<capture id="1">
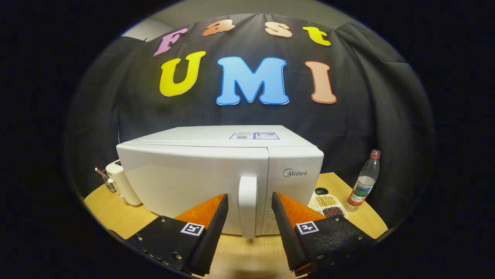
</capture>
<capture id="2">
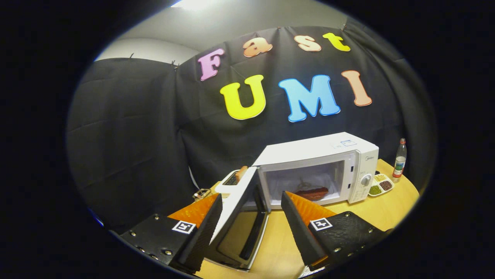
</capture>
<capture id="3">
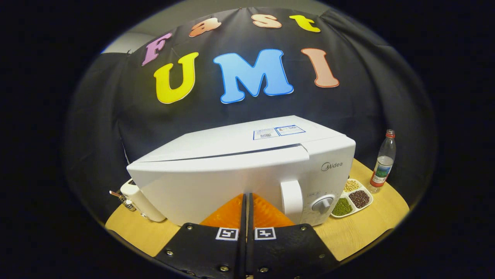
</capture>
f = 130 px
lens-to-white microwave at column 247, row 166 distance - 12.3 centimetres
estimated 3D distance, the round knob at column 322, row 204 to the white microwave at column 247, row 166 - 13.6 centimetres
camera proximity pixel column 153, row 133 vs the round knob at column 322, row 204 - The round knob at column 322, row 204
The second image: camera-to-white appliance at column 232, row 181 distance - 45.7 centimetres
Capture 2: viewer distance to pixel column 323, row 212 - 8.5 centimetres
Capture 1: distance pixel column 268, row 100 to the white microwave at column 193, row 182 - 52.3 centimetres
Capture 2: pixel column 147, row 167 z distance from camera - 61.8 centimetres
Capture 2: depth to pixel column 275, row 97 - 70.8 centimetres
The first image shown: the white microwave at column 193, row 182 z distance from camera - 15.2 centimetres
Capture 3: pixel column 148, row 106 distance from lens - 52.5 centimetres
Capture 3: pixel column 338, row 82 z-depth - 45.4 centimetres
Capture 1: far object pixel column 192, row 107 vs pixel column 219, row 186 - Pixel column 192, row 107
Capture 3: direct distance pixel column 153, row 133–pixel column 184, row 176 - 66.3 centimetres
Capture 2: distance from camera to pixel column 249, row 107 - 76.9 centimetres
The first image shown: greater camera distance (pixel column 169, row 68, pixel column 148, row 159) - Pixel column 169, row 68
